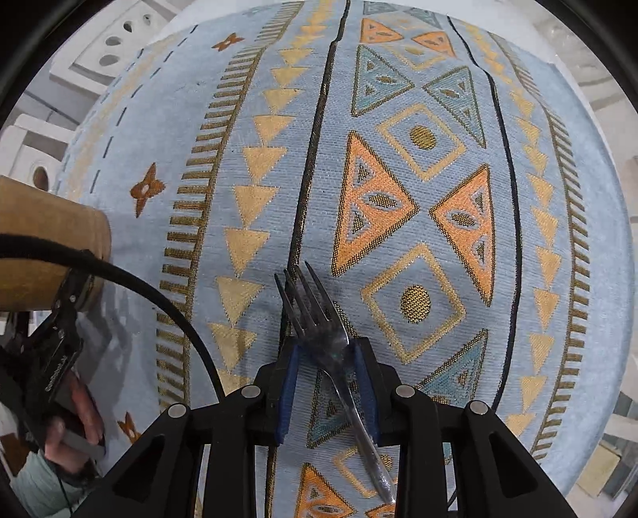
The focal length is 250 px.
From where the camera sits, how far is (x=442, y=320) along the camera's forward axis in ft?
0.358

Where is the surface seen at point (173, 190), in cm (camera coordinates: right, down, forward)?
(-9.5, -5.9, 13.0)

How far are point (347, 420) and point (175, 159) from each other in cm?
19.3

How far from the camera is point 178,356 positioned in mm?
124

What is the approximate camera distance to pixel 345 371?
0.112m

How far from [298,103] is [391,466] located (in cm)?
22.4

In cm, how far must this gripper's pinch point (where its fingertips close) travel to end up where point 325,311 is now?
2.7

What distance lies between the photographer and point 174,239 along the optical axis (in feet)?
0.418

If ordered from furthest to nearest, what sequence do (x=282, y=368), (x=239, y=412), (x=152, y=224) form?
(x=152, y=224) → (x=282, y=368) → (x=239, y=412)

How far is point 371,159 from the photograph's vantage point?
0.117m

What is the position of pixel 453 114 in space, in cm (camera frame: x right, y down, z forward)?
(8.5, -10.7, 11.2)

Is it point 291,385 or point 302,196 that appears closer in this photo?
point 291,385

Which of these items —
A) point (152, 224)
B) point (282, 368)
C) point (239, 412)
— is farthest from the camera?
point (152, 224)

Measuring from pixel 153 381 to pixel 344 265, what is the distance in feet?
0.468

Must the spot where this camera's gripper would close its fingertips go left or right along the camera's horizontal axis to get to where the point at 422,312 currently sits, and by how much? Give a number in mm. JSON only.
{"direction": "right", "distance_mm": 48}

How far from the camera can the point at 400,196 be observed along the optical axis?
115mm

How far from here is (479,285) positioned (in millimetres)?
107

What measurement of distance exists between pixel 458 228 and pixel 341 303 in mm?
72

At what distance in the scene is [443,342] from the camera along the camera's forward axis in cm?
10.8

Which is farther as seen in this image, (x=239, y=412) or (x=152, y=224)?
(x=152, y=224)

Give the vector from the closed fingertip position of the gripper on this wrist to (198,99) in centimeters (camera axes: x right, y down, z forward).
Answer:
(-9.6, -17.9, 0.4)

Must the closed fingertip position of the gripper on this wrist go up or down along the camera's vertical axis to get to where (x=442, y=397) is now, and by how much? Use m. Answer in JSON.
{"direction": "down", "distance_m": 0.023}

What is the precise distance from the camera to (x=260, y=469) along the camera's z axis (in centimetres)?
11.5

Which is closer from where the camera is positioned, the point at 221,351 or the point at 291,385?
the point at 291,385

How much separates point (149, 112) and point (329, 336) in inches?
9.58

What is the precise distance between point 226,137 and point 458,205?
0.143m

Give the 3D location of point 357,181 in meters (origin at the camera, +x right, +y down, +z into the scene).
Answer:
(0.019, -0.052, 0.117)
